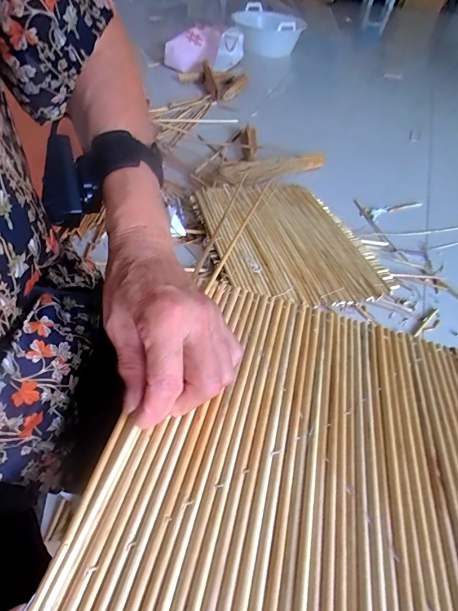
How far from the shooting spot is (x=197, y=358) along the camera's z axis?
22.9 centimetres

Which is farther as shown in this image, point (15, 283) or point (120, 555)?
point (15, 283)

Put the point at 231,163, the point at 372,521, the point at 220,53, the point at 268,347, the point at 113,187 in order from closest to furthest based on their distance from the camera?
the point at 372,521, the point at 113,187, the point at 268,347, the point at 231,163, the point at 220,53

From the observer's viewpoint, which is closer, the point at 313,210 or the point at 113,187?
the point at 113,187

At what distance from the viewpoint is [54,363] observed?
0.269m

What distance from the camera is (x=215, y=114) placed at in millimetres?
1371

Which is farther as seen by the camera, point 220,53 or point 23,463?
point 220,53

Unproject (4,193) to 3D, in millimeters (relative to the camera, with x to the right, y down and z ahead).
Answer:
(-122, -61, 192)

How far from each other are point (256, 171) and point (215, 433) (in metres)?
0.965

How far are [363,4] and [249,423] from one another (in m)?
2.292

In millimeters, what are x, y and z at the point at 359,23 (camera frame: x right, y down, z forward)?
(683, -1473, 1847)

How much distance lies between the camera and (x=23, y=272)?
0.216 metres

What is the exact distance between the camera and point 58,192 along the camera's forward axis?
28.4cm

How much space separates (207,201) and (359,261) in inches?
17.52

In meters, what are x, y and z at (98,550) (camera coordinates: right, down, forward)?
(-0.070, 0.132, 0.191)

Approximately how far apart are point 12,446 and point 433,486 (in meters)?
0.276

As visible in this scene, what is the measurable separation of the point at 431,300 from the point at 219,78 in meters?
1.266

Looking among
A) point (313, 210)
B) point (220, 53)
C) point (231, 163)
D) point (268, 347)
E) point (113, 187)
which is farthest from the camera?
point (220, 53)

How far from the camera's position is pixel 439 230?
3.439 ft

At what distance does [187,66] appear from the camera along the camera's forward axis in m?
1.535

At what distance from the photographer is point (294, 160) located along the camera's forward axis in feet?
3.728

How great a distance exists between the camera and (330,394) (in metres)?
0.279

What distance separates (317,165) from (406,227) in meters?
0.327
